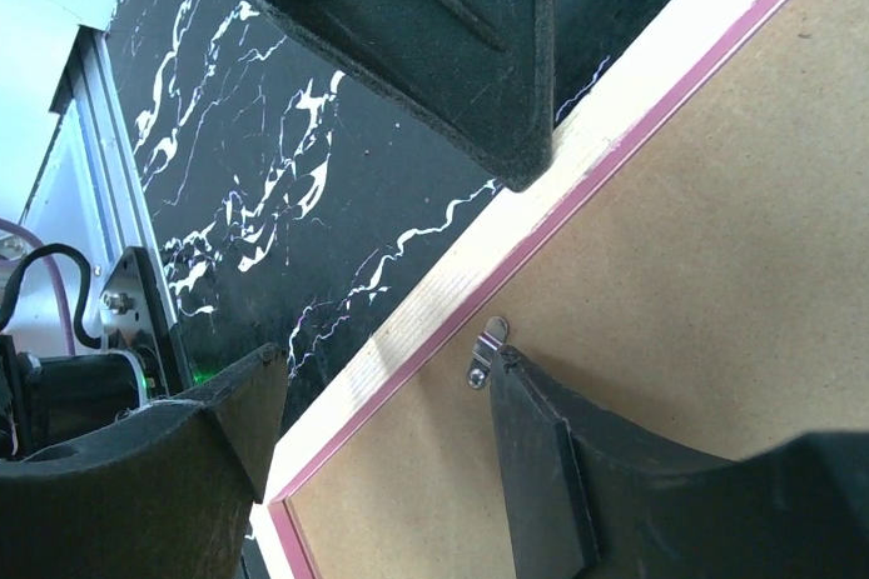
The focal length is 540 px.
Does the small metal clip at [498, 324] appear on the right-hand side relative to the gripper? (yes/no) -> yes
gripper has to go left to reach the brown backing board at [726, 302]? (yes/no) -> no
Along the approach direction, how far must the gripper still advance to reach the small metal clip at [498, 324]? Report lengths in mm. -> Looks like 9mm.
